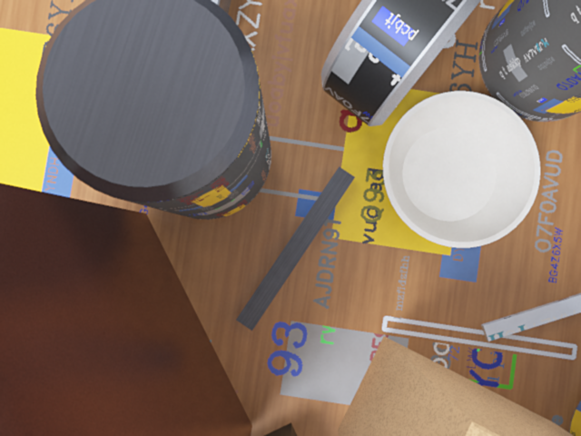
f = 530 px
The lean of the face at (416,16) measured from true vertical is 71 degrees.
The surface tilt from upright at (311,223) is 90 degrees.
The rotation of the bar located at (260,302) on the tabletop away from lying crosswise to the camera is 56 degrees.
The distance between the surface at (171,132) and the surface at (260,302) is 13.5 centimetres.
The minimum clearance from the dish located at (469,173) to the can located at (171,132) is 5.4 centimetres.
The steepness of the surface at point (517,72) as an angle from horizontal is 90 degrees.
